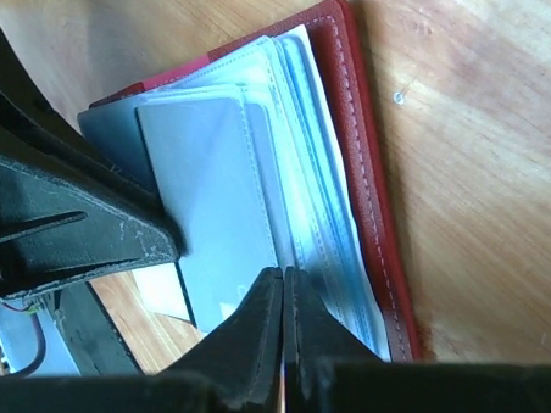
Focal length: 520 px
Operator: depth of the surface at column 380, row 110
A rough figure will do.
Robot: 0.12 m
Operator: Quick one: depth of the surface at column 318, row 166? A rough figure will do.
Robot: 0.13 m
Operator: I want to know how far the surface at column 496, row 249 is from the camera. A rough figure will do.
Robot: 0.11 m
Operator: How far from the camera would you say the surface at column 248, row 229 is? A rough figure will do.
Robot: 0.16 m
